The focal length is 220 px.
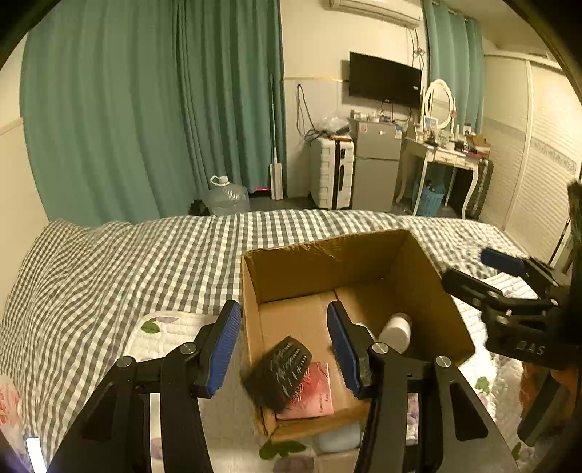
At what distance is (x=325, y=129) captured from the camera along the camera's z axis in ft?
5.097

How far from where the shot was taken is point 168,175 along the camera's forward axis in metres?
1.509

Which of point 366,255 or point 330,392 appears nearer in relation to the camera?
point 330,392

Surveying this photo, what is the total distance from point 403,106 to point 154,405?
241.0 cm

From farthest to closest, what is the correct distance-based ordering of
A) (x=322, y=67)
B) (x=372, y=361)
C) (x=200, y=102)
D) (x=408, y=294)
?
(x=200, y=102), (x=322, y=67), (x=408, y=294), (x=372, y=361)

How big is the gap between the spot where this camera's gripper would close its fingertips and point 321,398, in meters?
0.167

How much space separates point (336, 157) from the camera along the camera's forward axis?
5.026 feet

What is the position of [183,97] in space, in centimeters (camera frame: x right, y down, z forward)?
(-87.6, -134.7, 151.2)

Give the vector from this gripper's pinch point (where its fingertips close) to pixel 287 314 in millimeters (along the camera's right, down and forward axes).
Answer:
(8, 55, 170)

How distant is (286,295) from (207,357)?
9.33 inches

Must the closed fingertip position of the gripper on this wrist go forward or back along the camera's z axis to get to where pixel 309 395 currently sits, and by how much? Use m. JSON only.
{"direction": "forward", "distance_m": 0.086}

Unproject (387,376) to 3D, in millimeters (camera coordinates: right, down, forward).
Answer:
(36, 44, 62)

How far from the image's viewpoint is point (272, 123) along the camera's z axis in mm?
1809

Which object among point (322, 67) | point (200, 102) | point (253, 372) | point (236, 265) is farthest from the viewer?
point (200, 102)

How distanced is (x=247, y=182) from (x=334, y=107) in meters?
1.101

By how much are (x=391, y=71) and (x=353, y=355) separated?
224.2cm

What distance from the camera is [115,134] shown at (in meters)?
0.832

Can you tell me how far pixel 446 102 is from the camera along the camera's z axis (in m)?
1.372

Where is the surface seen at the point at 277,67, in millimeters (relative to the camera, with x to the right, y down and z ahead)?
(-44, -1547, 1447)

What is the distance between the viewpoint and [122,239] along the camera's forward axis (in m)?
0.442

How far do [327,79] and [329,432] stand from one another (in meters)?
2.149

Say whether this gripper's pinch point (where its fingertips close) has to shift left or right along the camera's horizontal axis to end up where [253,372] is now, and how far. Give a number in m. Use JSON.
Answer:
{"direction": "left", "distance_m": 0.022}

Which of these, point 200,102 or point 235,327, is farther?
point 200,102

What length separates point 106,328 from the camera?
232 millimetres

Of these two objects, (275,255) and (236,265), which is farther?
(236,265)

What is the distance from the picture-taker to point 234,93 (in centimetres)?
160.3

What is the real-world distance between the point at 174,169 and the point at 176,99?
0.665m
